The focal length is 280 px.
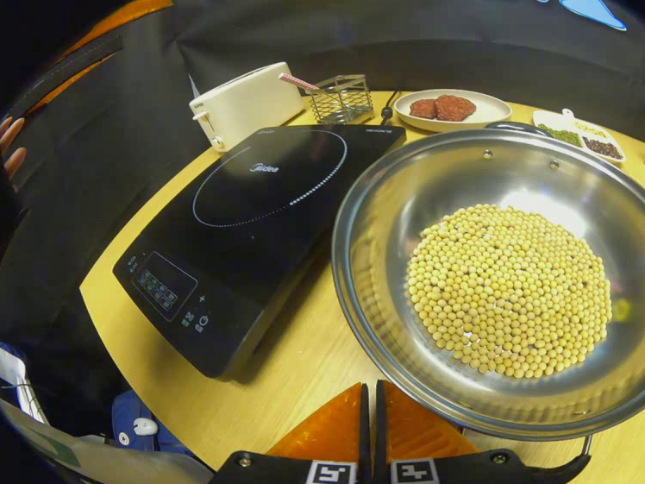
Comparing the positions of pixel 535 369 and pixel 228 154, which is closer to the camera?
pixel 535 369

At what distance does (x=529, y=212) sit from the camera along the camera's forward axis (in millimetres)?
200

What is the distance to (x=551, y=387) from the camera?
10.2 cm

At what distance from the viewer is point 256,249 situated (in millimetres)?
219

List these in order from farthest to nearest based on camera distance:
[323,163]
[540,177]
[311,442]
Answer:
[323,163]
[540,177]
[311,442]

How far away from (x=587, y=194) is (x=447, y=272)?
0.548 feet

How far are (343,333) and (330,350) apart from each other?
1.8 cm

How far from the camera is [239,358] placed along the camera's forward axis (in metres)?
0.16

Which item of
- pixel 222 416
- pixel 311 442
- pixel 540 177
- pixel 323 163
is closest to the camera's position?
pixel 311 442

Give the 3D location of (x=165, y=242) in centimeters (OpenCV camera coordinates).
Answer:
(-16.8, -0.4, 26.4)

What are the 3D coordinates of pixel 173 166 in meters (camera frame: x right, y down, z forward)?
(-0.554, -0.326, 0.889)

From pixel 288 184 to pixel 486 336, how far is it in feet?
0.76

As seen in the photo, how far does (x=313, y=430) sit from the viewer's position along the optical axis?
0.280 feet

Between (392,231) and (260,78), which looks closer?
(392,231)

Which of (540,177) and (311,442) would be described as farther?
(540,177)

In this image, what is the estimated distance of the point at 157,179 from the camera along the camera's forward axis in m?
0.79

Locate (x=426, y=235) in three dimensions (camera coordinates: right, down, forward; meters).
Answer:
(0.083, -0.007, 0.213)

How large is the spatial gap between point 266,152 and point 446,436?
0.37m

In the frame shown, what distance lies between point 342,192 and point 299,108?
0.45m

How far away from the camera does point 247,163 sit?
1.111ft

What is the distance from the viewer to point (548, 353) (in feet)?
0.39

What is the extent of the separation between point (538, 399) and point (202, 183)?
41.2 centimetres

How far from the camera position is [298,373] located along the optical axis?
183mm
